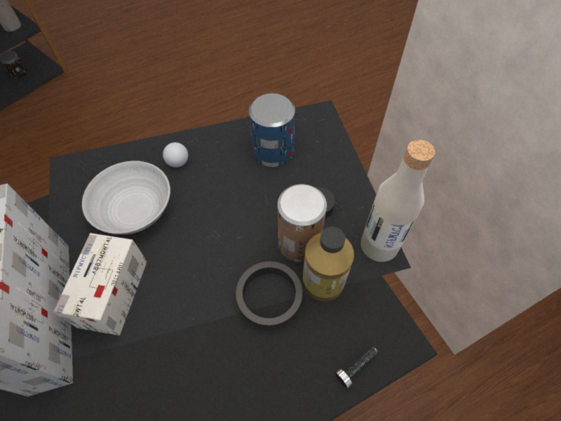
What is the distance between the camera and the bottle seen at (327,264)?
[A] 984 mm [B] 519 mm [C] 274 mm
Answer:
B
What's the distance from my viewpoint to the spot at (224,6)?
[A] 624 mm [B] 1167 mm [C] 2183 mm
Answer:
C
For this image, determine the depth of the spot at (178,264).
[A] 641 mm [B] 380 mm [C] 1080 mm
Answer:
A
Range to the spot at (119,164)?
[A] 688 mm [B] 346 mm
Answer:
A
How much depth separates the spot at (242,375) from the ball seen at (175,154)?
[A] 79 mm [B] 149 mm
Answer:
B
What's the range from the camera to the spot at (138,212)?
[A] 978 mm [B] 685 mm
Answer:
B
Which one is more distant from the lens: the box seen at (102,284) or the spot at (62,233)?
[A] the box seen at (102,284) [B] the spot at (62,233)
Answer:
B
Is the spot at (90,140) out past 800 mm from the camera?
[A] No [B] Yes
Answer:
B
